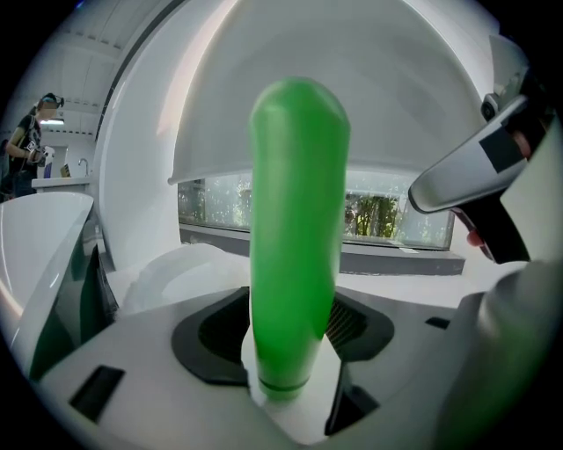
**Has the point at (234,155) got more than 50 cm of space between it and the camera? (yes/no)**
no

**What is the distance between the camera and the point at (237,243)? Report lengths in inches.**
13.3 in

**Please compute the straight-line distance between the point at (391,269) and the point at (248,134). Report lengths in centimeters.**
39.5 cm

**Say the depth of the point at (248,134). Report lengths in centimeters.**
20.6 cm

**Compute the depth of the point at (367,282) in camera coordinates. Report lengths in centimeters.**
23.6 cm

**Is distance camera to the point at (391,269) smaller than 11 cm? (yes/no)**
no

